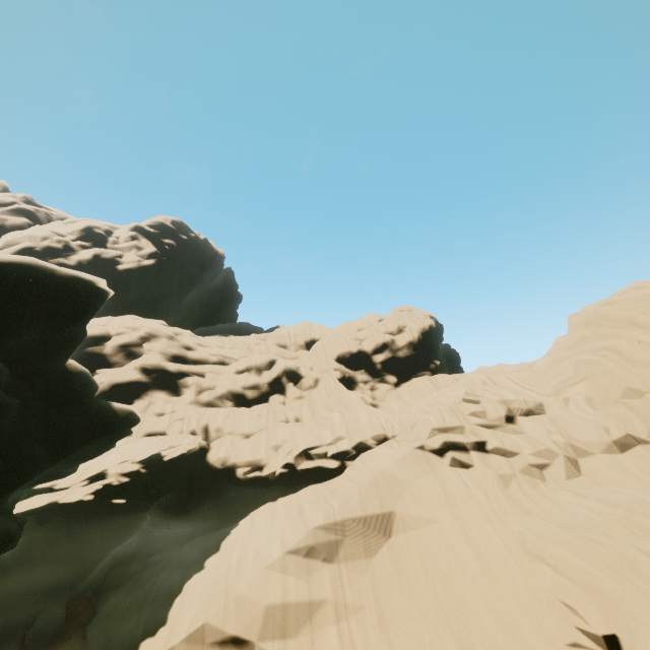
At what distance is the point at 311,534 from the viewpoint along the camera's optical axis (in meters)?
14.5

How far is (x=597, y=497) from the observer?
1362cm

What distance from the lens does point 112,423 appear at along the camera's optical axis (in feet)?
32.0

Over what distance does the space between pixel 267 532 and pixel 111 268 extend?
1801 inches

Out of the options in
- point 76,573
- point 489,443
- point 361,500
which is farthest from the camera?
point 76,573

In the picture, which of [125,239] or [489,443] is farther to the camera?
[125,239]

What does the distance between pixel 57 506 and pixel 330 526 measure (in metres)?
13.2

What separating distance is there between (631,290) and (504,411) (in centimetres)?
1470

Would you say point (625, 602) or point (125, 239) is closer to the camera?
point (625, 602)

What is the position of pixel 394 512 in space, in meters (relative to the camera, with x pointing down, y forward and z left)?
(8.60, 14.92, -3.19)

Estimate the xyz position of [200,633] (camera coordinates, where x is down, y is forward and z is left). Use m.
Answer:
(12.07, 12.73, 4.87)

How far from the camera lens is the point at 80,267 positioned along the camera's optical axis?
4569cm

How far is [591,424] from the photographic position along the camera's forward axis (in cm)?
1636

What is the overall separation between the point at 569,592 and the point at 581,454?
802cm

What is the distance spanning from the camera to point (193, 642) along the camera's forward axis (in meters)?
12.7

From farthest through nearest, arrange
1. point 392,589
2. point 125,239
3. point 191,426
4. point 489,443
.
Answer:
point 125,239 > point 191,426 > point 489,443 > point 392,589

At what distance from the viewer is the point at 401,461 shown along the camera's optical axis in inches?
660

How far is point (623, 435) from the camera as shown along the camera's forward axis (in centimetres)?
1565

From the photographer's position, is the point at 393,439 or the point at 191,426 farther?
the point at 191,426

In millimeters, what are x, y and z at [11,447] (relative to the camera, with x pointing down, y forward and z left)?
(2704, 7180, 6922)

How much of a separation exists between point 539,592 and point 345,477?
9289 mm

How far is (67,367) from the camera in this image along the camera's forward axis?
9336 millimetres

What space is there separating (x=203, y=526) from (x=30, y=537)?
1033 cm
